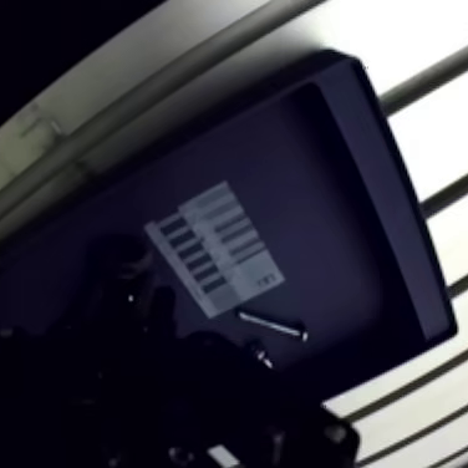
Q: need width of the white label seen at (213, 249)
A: Somewhere near 4 cm.
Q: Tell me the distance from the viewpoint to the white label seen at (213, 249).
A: It's about 18 cm away.
